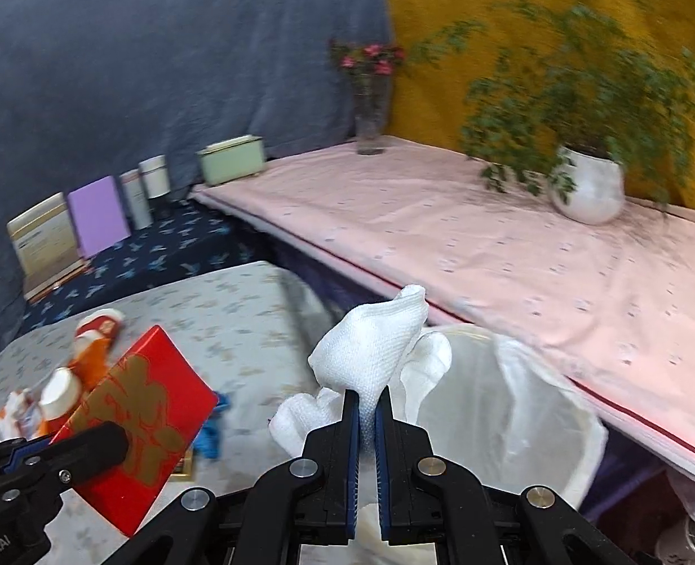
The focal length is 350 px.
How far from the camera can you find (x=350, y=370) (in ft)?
0.371

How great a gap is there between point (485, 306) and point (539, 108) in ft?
1.432

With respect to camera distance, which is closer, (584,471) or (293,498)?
(293,498)

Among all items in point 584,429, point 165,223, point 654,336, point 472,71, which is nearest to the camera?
point 584,429

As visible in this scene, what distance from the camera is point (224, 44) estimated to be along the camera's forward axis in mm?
871

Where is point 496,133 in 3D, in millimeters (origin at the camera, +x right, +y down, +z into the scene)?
(278, -290, 583)

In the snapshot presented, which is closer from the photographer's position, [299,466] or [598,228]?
[299,466]

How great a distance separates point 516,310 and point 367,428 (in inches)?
11.88

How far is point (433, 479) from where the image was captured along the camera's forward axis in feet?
0.224

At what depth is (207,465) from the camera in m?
0.263

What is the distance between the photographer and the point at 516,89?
48.1 cm

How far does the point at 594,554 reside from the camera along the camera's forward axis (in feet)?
0.125

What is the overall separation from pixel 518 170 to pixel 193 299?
0.609 m

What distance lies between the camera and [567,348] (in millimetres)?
291

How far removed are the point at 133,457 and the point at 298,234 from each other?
49.3 centimetres

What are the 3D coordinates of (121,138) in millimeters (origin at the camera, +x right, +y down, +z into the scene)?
(-699, -458, 847)

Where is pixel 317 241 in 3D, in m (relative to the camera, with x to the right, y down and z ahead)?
(-0.048, -0.066, 0.552)

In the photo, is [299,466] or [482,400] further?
[482,400]

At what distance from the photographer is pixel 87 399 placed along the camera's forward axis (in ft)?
0.372

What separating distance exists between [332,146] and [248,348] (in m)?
1.011

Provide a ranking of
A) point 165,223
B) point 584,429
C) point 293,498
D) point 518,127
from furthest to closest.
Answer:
point 165,223 > point 518,127 > point 584,429 > point 293,498

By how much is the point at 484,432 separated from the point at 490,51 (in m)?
0.921

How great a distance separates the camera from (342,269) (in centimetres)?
50.5
